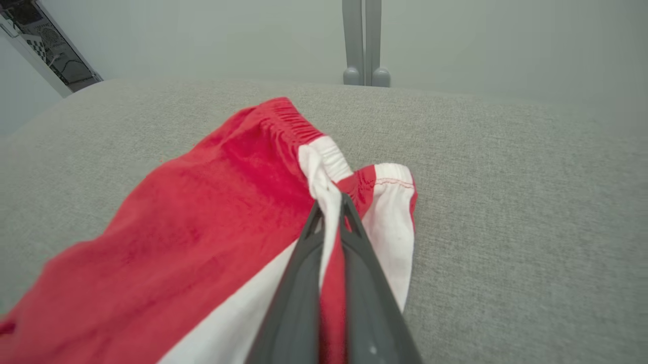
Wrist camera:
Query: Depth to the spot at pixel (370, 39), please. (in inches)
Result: 20.4
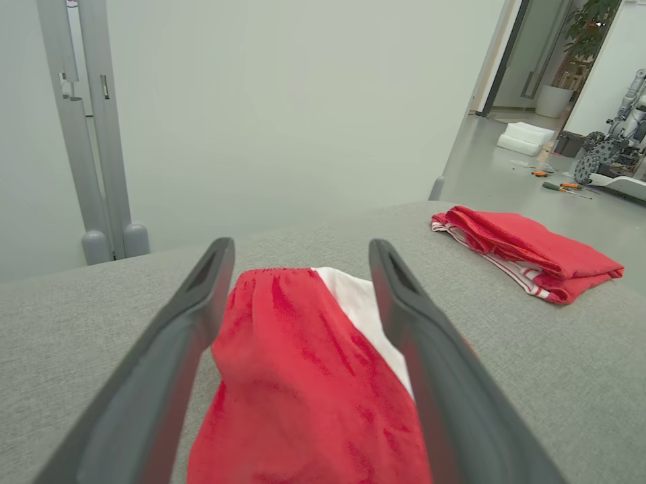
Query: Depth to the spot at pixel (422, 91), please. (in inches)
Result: 34.1
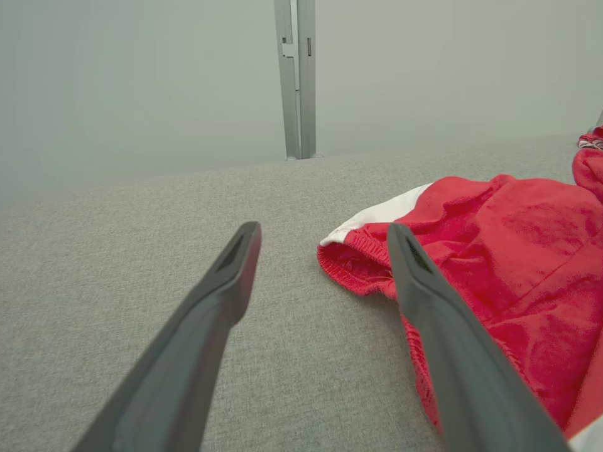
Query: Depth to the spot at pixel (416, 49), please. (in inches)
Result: 26.5
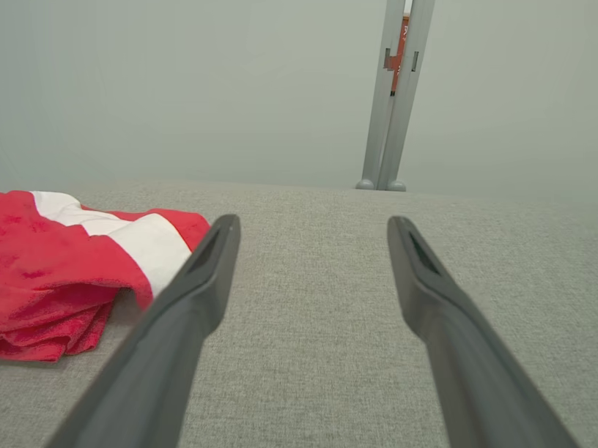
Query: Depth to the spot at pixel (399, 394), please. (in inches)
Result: 8.2
